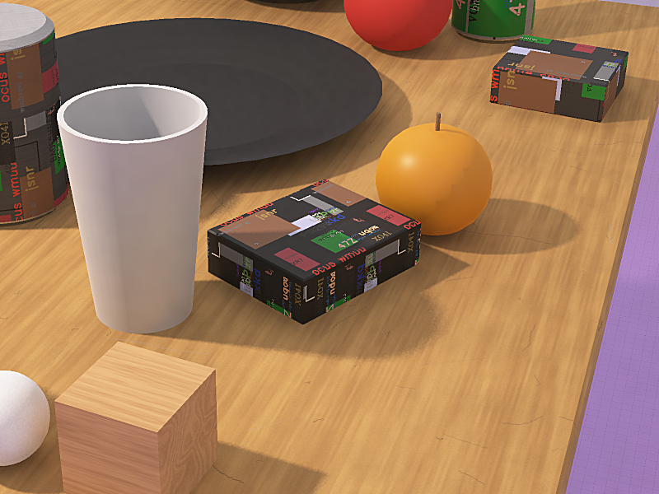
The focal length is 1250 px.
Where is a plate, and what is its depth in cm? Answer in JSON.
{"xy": [235, 78], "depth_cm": 90.5}
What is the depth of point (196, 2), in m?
1.06
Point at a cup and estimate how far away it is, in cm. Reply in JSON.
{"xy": [137, 199], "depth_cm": 57.5}
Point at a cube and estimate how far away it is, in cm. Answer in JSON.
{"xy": [137, 425], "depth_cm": 48.0}
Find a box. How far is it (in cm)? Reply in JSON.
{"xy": [559, 77], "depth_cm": 85.7}
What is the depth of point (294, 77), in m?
0.90
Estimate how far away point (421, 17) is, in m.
0.93
